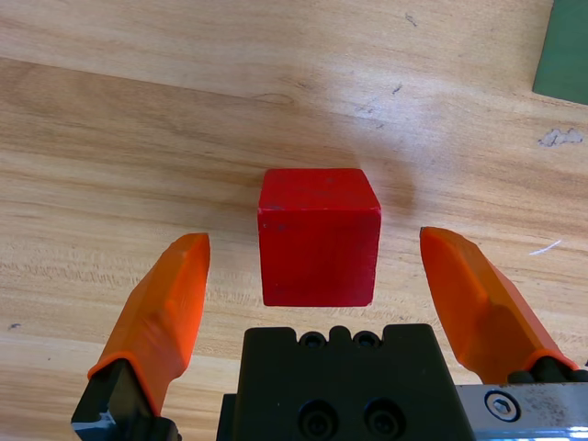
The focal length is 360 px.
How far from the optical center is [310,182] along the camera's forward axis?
13.5cm

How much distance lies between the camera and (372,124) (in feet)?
0.466

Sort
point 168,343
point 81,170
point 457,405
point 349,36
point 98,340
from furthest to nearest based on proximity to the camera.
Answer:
1. point 98,340
2. point 81,170
3. point 349,36
4. point 168,343
5. point 457,405

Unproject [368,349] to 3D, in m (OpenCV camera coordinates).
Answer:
(0.016, 0.026, 0.075)

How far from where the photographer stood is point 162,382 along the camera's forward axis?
9.3 cm

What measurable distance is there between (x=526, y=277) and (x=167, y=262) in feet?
0.546

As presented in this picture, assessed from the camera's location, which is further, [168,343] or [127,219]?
[127,219]

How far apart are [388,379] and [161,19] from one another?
0.436ft

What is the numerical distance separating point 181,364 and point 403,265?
111 mm

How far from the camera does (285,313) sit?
185mm

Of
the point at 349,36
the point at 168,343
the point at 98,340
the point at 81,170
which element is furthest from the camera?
the point at 98,340

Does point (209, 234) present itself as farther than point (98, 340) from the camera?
No

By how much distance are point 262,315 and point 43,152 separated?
0.400ft

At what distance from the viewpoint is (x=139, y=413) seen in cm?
8.0

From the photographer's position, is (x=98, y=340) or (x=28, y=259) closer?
(x=28, y=259)

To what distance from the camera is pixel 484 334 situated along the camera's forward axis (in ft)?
0.320

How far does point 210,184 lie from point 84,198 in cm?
5.6

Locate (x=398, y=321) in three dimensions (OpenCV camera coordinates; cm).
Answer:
(5.5, 5.1, 18.8)

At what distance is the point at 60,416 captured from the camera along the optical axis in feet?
0.730

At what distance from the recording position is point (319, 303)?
0.130 metres

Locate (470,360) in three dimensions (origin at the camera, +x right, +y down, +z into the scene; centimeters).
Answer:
(5.1, 3.9, 10.3)

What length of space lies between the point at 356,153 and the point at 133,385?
11.2 centimetres

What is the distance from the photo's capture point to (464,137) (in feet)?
0.474
